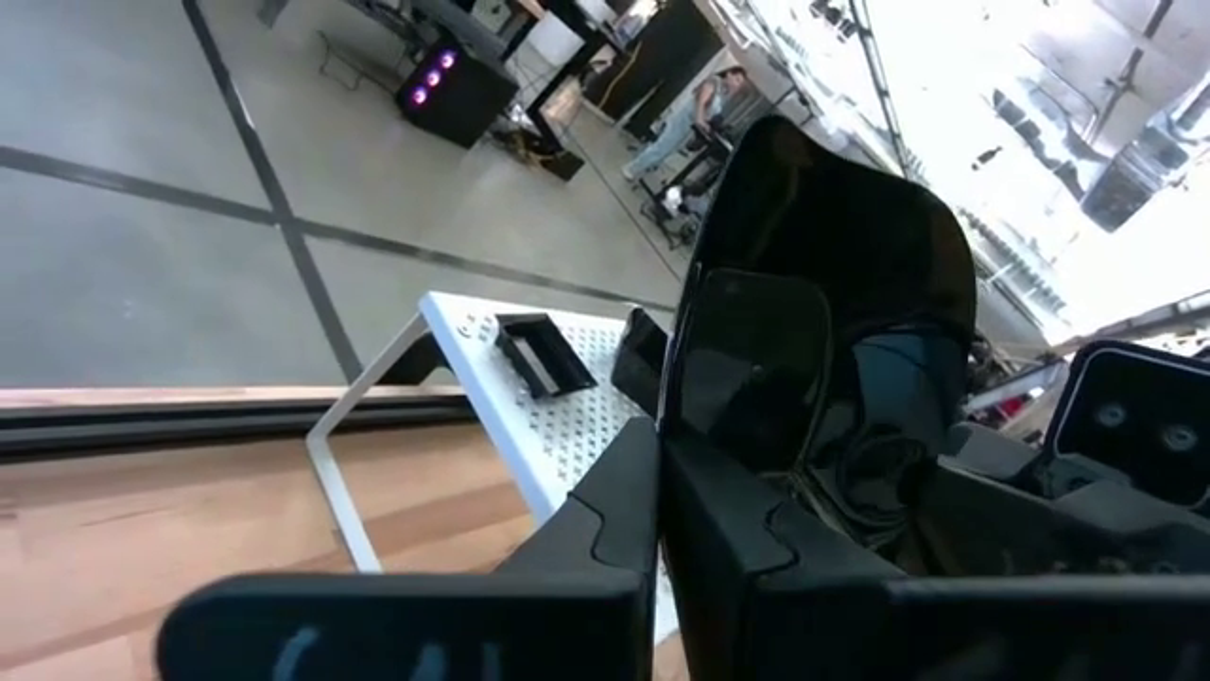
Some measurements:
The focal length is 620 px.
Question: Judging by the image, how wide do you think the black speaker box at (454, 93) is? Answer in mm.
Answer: Edge to edge, the black speaker box at (454, 93) spans 478 millimetres.

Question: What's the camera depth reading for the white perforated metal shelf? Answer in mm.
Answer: From the viewpoint of this photo, the white perforated metal shelf is 346 millimetres away.

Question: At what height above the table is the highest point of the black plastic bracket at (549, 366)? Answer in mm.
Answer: Measured up from the table, the highest point of the black plastic bracket at (549, 366) is at 171 millimetres.

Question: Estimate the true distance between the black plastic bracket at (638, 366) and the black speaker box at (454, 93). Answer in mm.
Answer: The 3D distance between the black plastic bracket at (638, 366) and the black speaker box at (454, 93) comes to 3264 millimetres.

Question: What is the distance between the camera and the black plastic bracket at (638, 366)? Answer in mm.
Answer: The camera is separated from the black plastic bracket at (638, 366) by 448 millimetres.

